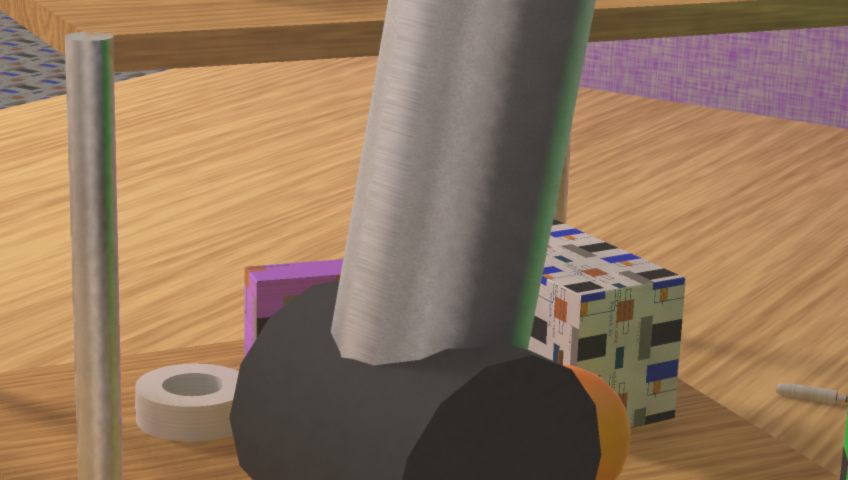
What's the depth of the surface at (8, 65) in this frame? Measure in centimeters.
562.4 centimeters
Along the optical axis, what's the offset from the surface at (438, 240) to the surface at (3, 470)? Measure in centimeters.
36.7 centimeters
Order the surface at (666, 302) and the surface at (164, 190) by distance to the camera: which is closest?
the surface at (666, 302)
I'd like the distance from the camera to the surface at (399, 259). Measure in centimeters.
47.6 centimeters
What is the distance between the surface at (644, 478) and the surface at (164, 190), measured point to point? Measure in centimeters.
62.3 centimeters
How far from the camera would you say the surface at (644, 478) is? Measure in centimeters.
85.3 centimeters
